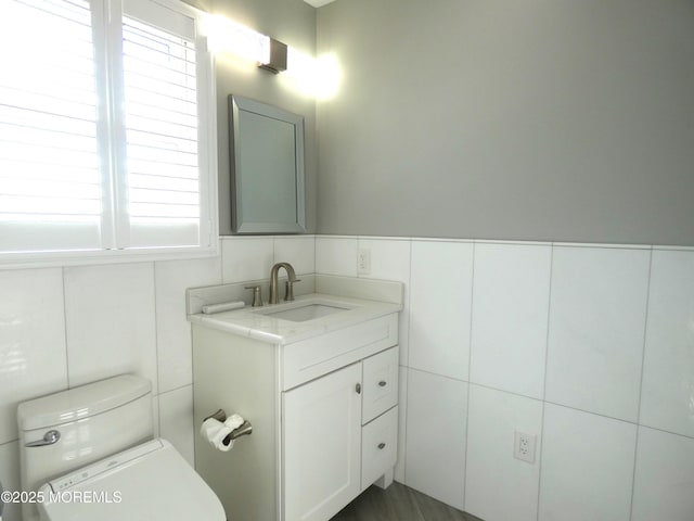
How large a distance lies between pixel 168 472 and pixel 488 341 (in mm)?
1234

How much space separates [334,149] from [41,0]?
4.08ft

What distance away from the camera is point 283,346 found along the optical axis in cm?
125

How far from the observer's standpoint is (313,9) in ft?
6.76

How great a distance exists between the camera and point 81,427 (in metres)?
1.15

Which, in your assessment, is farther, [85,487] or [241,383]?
[241,383]

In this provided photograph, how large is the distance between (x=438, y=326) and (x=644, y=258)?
0.79m

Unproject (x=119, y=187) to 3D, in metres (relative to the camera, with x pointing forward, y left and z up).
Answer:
(1.32, 0.77, 0.25)

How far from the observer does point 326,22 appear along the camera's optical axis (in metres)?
2.04

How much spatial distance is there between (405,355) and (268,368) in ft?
2.54

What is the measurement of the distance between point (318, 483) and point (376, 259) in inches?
38.9

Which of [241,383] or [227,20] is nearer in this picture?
[241,383]

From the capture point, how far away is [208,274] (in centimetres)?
165

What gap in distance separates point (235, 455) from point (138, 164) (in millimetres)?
1103

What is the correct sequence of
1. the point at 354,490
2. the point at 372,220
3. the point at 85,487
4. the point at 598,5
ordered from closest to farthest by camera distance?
1. the point at 85,487
2. the point at 598,5
3. the point at 354,490
4. the point at 372,220

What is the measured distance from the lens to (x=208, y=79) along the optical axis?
1.57 m

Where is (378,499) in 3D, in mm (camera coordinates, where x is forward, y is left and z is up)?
(1775, -145, -1085)

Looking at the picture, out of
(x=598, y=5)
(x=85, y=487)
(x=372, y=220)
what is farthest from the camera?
(x=372, y=220)

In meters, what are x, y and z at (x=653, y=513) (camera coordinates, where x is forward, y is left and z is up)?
(1.30, -1.02, -0.84)

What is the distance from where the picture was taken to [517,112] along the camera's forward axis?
58.9 inches

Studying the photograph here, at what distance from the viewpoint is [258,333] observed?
4.25 feet

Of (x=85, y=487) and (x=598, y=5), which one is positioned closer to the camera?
(x=85, y=487)

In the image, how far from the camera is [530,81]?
1.46 m
